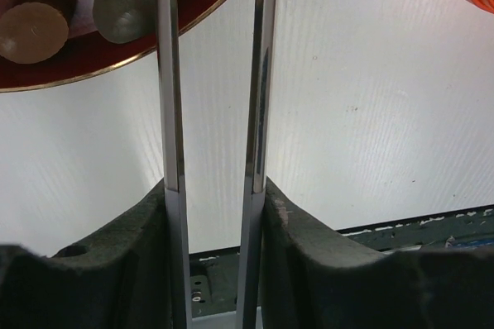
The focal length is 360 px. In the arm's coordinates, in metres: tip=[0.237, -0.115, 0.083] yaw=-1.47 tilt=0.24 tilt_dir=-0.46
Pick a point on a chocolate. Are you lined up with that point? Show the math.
Chocolate: at (33, 31)
Spot straight below the gripper: (199, 84)
Offset right in the image ≈ -0.073 m
Offset up in the image ≈ 0.047 m
Image right, in the arm's axes = (cos(yaw), sin(yaw)) = (cos(-1.47), sin(-1.47)) = (0.101, -0.995)
Image up, in the arm's axes = (-sin(yaw), cos(yaw)) = (0.995, 0.101)
Move = offset right × image right + offset up × image up = -0.073 × (0.101, -0.995) + 0.047 × (0.995, 0.101) = (0.039, 0.077) m
New position = tip + move = (0.237, -0.115) + (0.039, 0.077) = (0.276, -0.038) m
Length of the move = √(0.039² + 0.077²) = 0.086 m
Lined up (within 0.02 m)? 0.086 ≥ 0.02, so no
